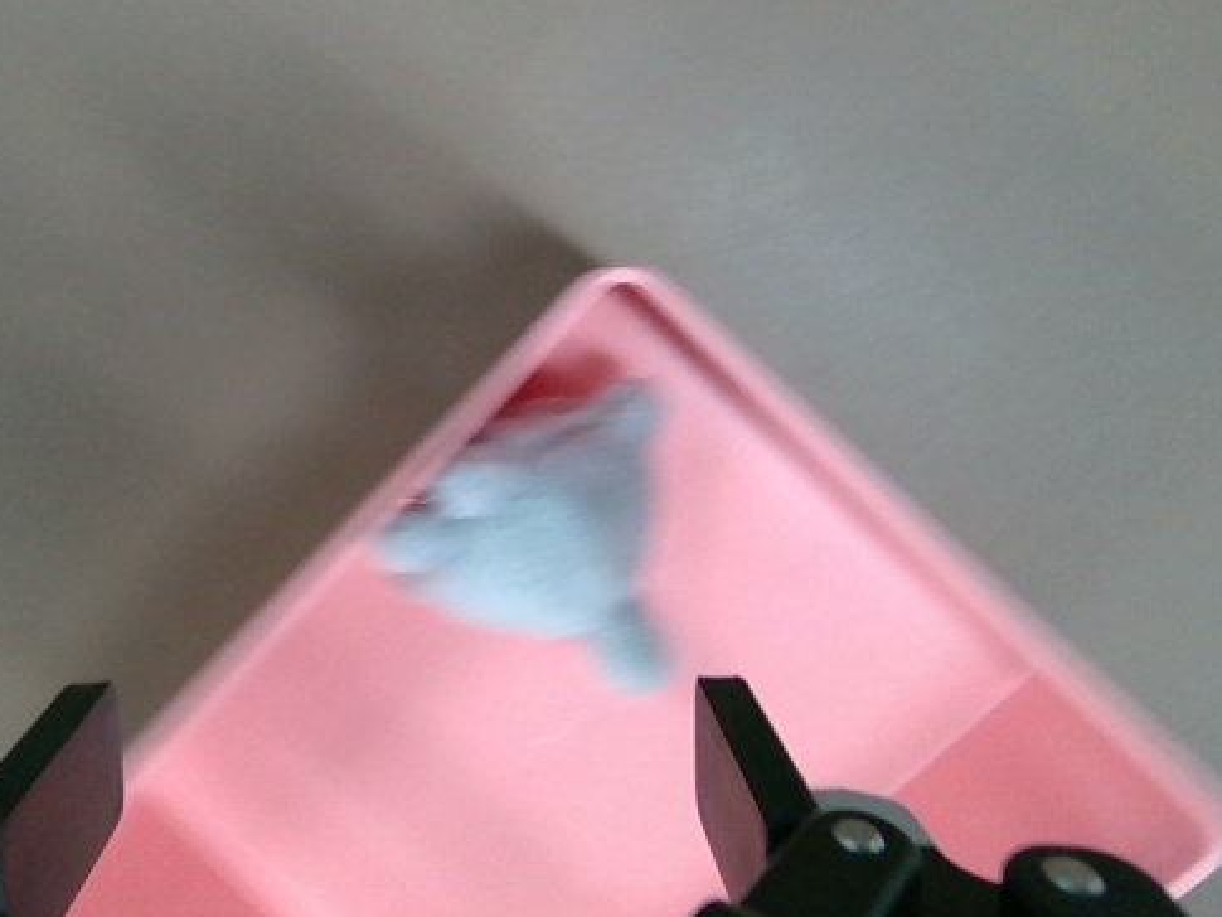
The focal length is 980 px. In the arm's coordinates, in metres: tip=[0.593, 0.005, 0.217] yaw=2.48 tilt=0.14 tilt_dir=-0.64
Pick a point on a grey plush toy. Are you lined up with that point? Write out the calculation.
Grey plush toy: at (525, 540)
Going straight down, the gripper lands at: (493, 488)
Offset right in the picture ≈ 0.009 m
Offset up in the picture ≈ -0.018 m
Picture right, in the arm's axes = (cos(yaw), sin(yaw)) = (cos(2.48), sin(2.48)) = (-0.789, 0.614)
Picture up, in the arm's axes = (-sin(yaw), cos(yaw)) = (-0.614, -0.789)
Move = offset right · picture right + offset up · picture up = 0.009 · (-0.789, 0.614) + (-0.018) · (-0.614, -0.789) = (0.004, 0.020) m
Goal = tip + move = (0.593, 0.005) + (0.004, 0.020) = (0.597, 0.025) m
Length of the move = √(0.004² + 0.020²) = 0.02040 m
Lined up (within 0.02 m)? 0.02040 ≥ 0.02, so no
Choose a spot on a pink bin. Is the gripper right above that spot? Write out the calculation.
Pink bin: at (379, 772)
Going straight down, the gripper lands at: (493, 488)
Offset right in the picture ≈ -0.060 m
Offset up in the picture ≈ -0.147 m
Picture right, in the arm's axes = (cos(yaw), sin(yaw)) = (cos(2.48), sin(2.48)) = (-0.789, 0.614)
Picture up, in the arm's axes = (-sin(yaw), cos(yaw)) = (-0.614, -0.789)
Move = offset right · picture right + offset up · picture up = -0.060 · (-0.789, 0.614) + (-0.147) · (-0.614, -0.789) = (0.138, 0.079) m
Goal = tip + move = (0.593, 0.005) + (0.138, 0.079) = (0.731, 0.084) m
Length of the move = √(0.138² + 0.079²) = 0.159 m
Lined up (within 0.02 m)? 0.159 ≥ 0.02, so no
